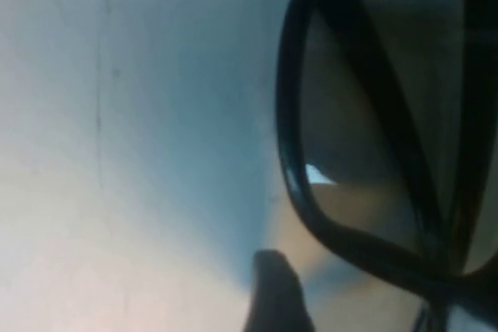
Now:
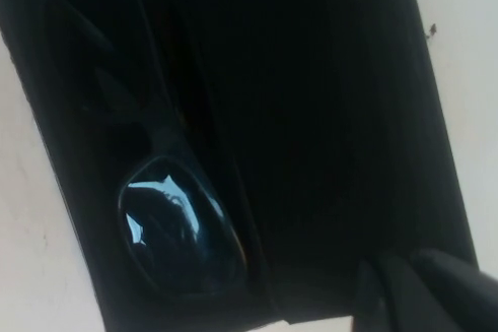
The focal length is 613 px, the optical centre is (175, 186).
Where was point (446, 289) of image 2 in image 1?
on the gripper
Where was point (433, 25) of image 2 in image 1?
out of view
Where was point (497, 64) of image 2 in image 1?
out of view
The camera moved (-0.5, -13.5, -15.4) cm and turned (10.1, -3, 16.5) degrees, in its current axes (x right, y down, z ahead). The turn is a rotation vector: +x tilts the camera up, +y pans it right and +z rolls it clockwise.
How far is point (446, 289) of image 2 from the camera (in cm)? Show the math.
Same point in image 1: it moves with the camera, so can't triangulate
Depth by eye ≈ 9.9 cm
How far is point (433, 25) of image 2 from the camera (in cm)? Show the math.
Same point in image 1: out of view, so can't triangulate
Depth by eye ≈ 26.8 cm
